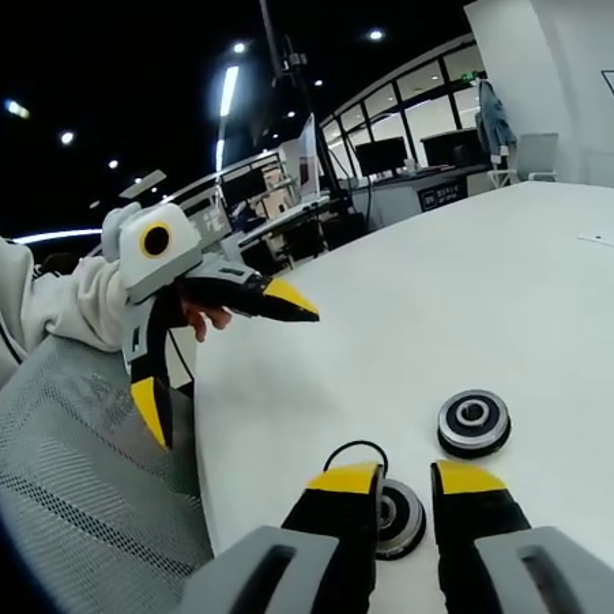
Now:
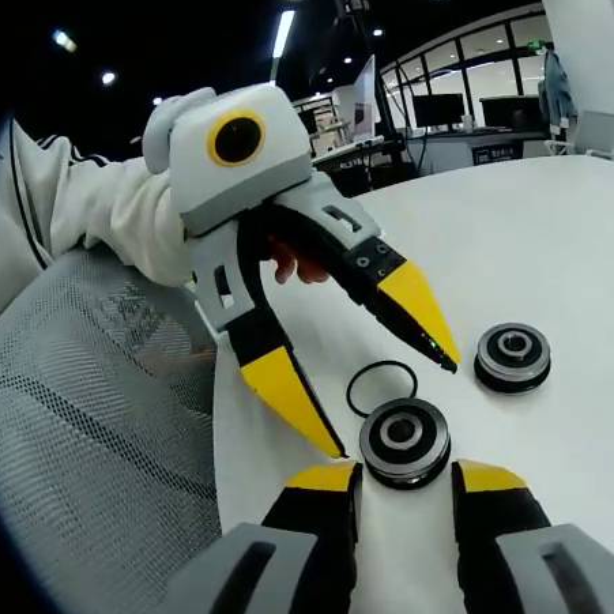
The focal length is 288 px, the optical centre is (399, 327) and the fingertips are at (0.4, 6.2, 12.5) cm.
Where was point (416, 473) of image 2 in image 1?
[397, 546]
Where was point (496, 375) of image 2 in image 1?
[459, 445]
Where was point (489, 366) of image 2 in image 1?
[451, 439]
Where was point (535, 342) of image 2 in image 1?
[492, 406]
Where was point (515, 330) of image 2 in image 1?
[471, 398]
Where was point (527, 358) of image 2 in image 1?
[486, 424]
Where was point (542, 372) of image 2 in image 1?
[503, 433]
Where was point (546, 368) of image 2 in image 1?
[506, 428]
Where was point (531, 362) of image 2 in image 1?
[491, 427]
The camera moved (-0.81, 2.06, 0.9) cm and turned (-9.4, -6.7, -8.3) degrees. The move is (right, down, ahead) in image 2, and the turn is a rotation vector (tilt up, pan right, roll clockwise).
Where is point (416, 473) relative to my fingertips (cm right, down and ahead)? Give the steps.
Same point in image 1: (397, 546)
Lens distortion: too large to triangulate
Depth ≈ 10.9 cm
Right of the camera ≈ 0.7 cm
Down from the camera ≈ 6.1 cm
Offset = (right, down, depth) - fingertips = (0.7, 6.1, 10.9) - (0.4, 6.2, 12.5) = (0.3, -0.1, -1.6) cm
Between the fingers? yes
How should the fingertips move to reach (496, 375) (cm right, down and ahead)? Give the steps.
Same point in image 1: (459, 445)
Lens distortion: too large to triangulate
Depth ≈ 13.9 cm
Right of the camera ≈ 4.9 cm
Down from the camera ≈ 2.4 cm
Offset = (right, down, depth) - fingertips = (4.9, 2.4, 13.9) - (0.4, 6.2, 12.5) = (4.5, -3.8, 1.4) cm
Between the fingers? no
